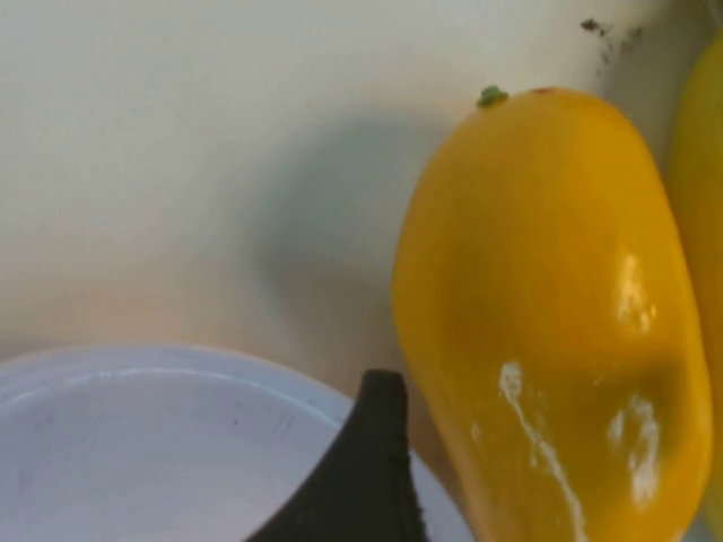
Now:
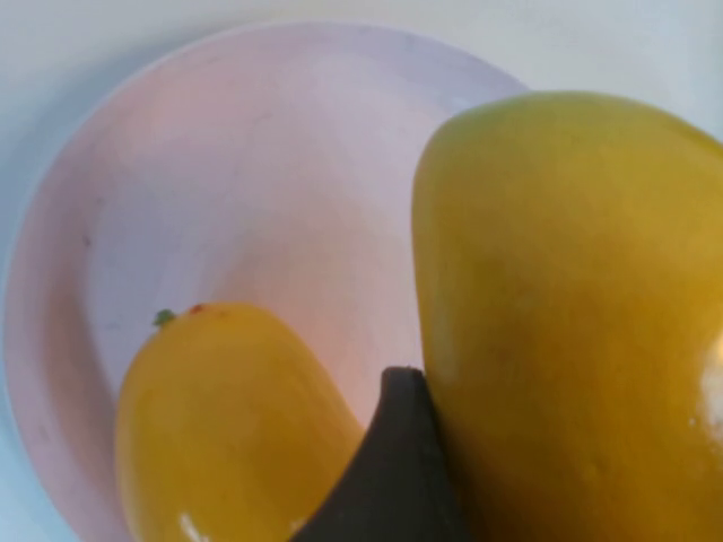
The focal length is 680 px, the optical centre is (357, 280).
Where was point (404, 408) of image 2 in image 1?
on the gripper
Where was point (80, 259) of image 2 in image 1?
out of view
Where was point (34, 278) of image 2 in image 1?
out of view
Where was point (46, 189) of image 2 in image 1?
out of view
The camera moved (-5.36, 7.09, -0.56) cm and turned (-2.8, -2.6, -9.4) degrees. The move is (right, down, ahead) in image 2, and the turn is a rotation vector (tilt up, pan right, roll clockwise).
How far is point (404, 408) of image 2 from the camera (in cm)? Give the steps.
Match in image 1: it moves with the camera, so can't triangulate
Depth by eye ≈ 10.0 cm
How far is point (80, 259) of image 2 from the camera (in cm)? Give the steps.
Match in image 1: out of view, so can't triangulate
Depth by eye ≈ 20.6 cm
